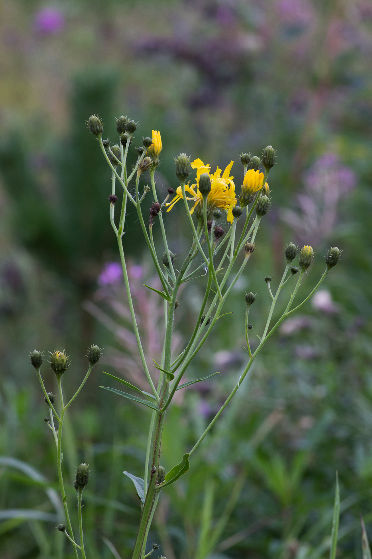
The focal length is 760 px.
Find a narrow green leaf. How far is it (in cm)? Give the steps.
Position in the image: (131, 397)
Edges: (100, 386), (158, 409)
Span in pixels = sqrt((158 - 100)**2 + (409 - 386)**2) = 62 px
Real span ~ 2.5 cm
Depth = focal length * real span / span in pixels = 760 * 2.5 / 62 = 30.6 cm
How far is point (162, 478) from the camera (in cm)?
31.2
